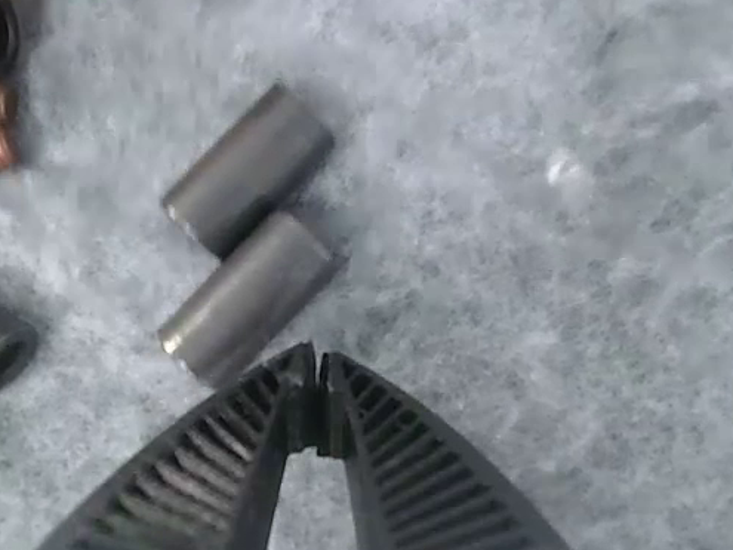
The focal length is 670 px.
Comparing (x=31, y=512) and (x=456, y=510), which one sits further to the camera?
(x=31, y=512)

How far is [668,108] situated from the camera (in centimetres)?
14.9

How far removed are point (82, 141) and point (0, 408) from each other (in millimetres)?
60

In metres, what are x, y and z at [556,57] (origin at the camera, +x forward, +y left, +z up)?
(0.151, -0.042, 0.049)

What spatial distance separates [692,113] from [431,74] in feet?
0.19

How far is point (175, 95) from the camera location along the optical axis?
0.489ft

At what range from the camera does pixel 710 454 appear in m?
0.14

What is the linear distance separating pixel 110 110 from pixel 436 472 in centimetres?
10.6

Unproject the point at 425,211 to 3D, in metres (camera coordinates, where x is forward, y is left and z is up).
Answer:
(0.147, -0.013, 0.014)

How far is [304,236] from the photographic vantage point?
0.13 m

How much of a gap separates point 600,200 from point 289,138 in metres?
0.07

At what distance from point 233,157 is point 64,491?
0.256 feet

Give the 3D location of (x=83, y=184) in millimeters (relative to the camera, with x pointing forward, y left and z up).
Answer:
(146, 63, 20)

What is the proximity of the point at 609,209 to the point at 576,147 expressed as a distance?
1.5cm

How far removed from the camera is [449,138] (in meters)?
0.15

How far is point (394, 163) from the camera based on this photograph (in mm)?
148

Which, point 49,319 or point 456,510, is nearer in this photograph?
point 456,510

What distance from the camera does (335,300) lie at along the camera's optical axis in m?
0.14

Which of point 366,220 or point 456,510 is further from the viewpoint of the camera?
point 366,220

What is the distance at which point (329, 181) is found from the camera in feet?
0.48

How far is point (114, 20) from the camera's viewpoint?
15.0cm
